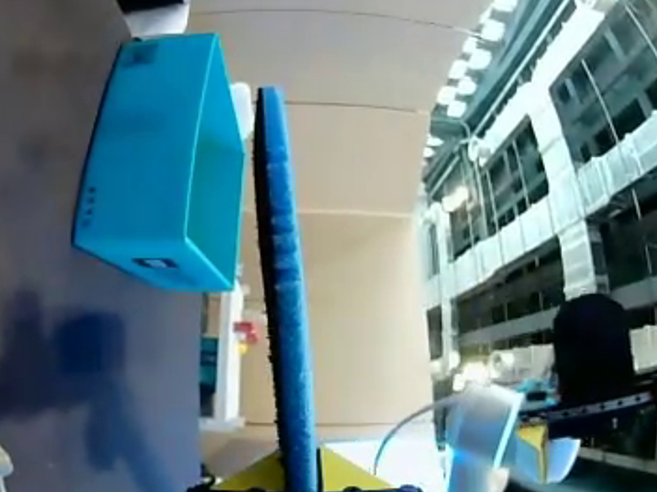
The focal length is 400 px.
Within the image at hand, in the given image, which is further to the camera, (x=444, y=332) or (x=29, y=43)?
(x=444, y=332)

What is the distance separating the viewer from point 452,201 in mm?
7180

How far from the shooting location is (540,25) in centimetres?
440.7

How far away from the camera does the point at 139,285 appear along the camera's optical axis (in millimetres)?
583

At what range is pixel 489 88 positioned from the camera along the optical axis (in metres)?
5.88

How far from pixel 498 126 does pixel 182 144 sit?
6.46 meters

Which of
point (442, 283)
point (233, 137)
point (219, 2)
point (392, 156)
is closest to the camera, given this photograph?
point (233, 137)

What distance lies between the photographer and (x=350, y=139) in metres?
2.62

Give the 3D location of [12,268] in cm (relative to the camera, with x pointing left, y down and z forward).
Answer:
(27.9, 1.0, 26.9)

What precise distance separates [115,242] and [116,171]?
8.4cm

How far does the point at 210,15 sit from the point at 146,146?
5.486ft

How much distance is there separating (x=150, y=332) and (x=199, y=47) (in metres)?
0.47

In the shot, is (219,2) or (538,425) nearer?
(538,425)

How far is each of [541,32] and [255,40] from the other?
15.715ft

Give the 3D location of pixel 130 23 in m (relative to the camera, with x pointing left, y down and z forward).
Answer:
(0.768, -0.928, 1.267)

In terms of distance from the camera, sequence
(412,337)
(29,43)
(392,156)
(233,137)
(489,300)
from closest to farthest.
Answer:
(29,43), (233,137), (412,337), (392,156), (489,300)

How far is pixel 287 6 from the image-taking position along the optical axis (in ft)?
5.49

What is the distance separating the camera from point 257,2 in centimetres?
162.8

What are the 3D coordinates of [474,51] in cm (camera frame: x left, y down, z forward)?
(-219.5, -298.2, 517.8)

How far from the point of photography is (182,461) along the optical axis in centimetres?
76.5

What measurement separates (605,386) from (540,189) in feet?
19.55

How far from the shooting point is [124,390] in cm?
50.4

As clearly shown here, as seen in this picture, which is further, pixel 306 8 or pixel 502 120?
pixel 502 120
